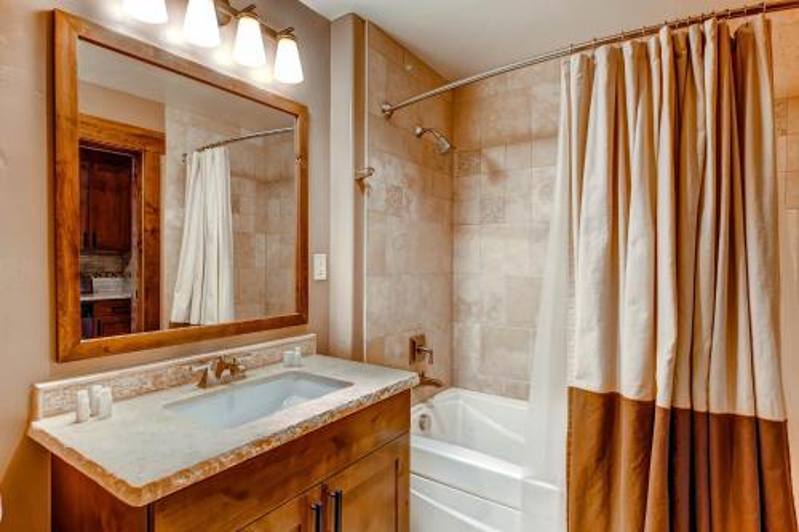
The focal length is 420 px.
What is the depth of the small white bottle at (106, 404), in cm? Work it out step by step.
Edge pixels: (106, 386), (104, 418)
True span ≈ 8.3 cm
Apparent span = √((106 − 104)² + (418 − 386)²) = 32 px
Depth = focal length × true span / apparent span = 420 × 8.3 / 32 = 108.9 cm
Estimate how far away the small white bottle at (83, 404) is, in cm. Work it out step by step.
Edge pixels: (83, 389), (83, 422)
True span ≈ 8.2 cm
Apparent span = 422 − 389 = 33 px
Depth = focal length × true span / apparent span = 420 × 8.2 / 33 = 104.4 cm
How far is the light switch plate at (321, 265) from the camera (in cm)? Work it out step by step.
Edge pixels: (319, 253), (320, 281)
True span ≈ 12.5 cm
Apparent span = √((320 − 319)² + (281 − 253)²) = 28 px
Depth = focal length × true span / apparent span = 420 × 12.5 / 28 = 187.5 cm
